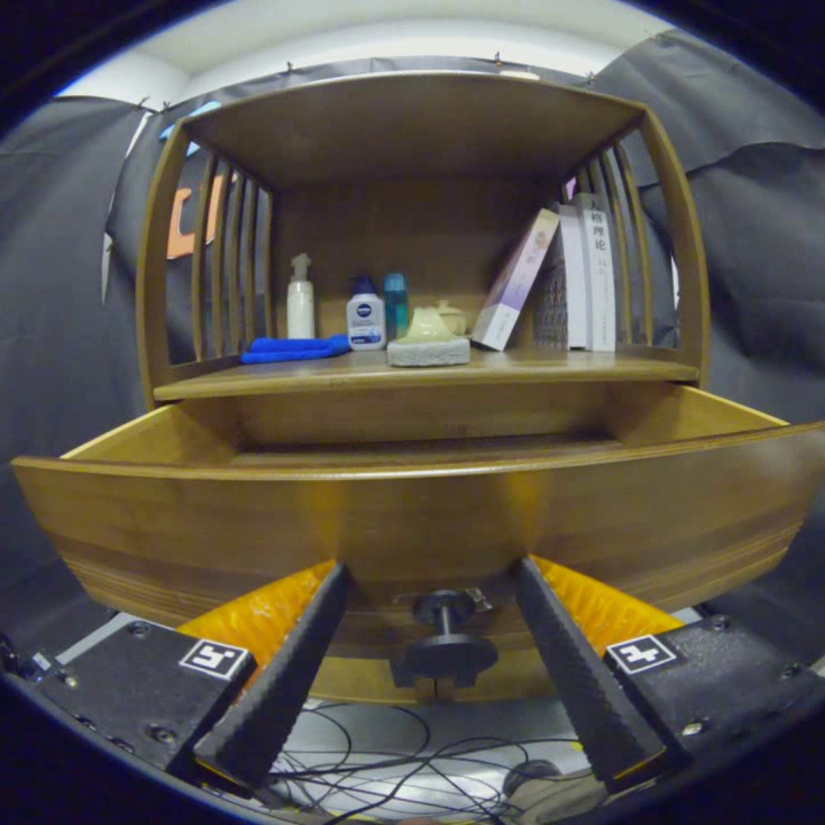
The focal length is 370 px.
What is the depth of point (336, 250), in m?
0.567
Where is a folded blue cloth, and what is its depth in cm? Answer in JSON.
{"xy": [293, 348], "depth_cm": 47.6}
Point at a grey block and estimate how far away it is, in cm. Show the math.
Location: (429, 355)
Edge pixels: (387, 356), (469, 350)
Size in the image = sqrt((469 - 387)^2 + (356 - 350)^2) = 82 px
Physical size ≈ 7.0 cm
Distance from the camera = focal length * physical size / size in the image = 370 * 7.0 / 82 = 31.6 cm
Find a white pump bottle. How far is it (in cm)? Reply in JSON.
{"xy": [300, 300], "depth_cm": 54.6}
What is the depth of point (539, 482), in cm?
12.9
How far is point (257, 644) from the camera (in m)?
0.075
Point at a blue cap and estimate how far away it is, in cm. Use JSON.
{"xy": [366, 287], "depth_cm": 55.6}
